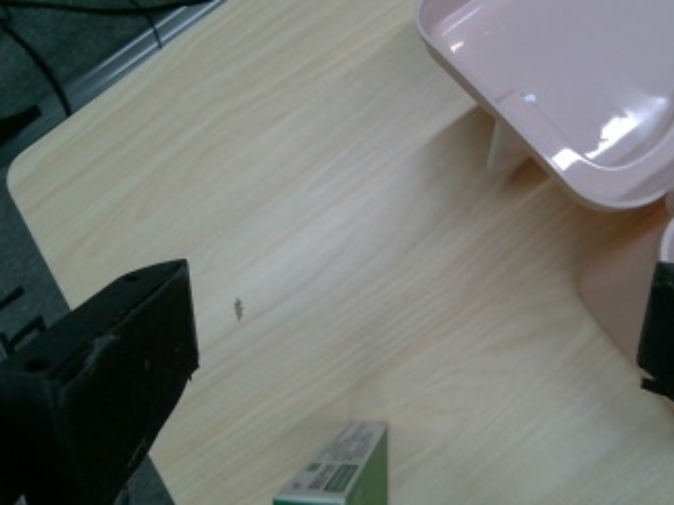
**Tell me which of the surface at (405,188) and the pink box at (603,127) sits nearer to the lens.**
the pink box at (603,127)

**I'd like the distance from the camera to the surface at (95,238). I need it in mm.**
about 370mm

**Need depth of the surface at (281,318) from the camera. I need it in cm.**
about 32.9cm

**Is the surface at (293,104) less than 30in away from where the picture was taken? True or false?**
true

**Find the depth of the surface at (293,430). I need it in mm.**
about 316mm

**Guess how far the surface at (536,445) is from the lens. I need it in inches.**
about 11.1in

